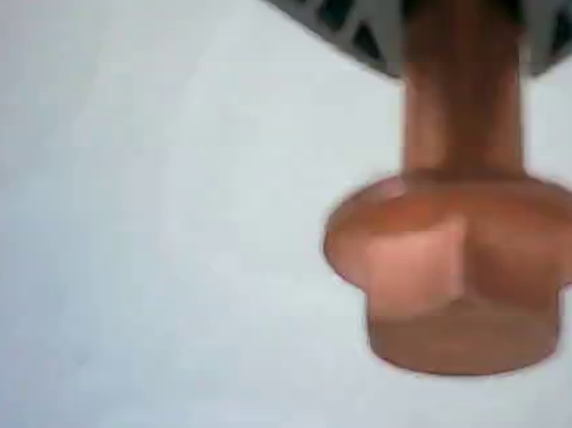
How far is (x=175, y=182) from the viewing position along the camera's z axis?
22.9 cm

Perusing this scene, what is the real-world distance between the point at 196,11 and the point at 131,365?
0.14m

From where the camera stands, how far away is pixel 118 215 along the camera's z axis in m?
0.23

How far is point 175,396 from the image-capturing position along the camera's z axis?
243 mm

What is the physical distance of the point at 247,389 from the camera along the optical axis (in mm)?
244

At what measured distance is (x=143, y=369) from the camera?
0.789 feet

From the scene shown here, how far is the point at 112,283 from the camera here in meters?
0.23

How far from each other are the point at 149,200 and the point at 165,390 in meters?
0.08

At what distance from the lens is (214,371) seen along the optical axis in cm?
24.2

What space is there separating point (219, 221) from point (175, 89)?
0.05m

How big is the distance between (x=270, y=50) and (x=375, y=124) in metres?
0.05

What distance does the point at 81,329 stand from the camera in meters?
0.24

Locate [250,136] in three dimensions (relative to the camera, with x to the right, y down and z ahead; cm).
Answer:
(-1.4, -3.0, 22.8)

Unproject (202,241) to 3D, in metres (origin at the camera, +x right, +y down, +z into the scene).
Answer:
(-0.032, 0.010, 0.233)
